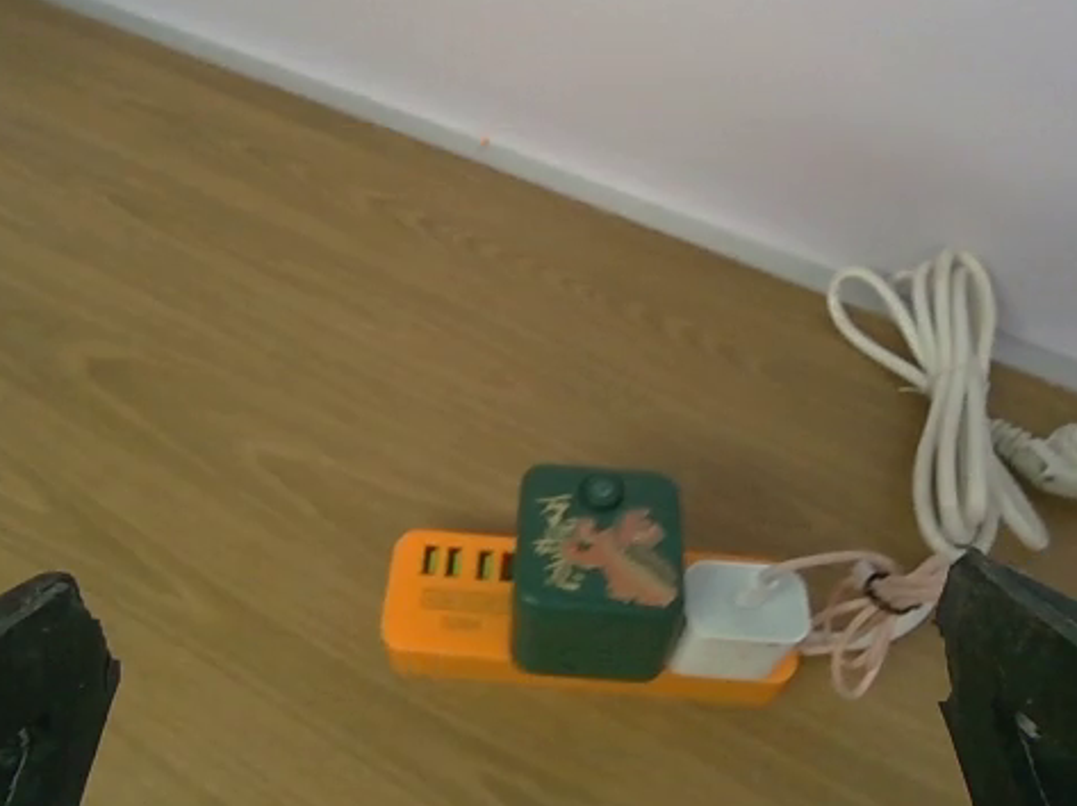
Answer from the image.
If the smaller white plug located at 741,611 were picked up and set down at the orange plastic socket strip, it would have traveled across the image to the left.
Going from the dark green block-shaped plug located at 597,572 to the orange plastic socket strip located at 461,611 in camera left/right, up/down and forward/back terms: 5cm to the left, 3cm down and 5cm forward.
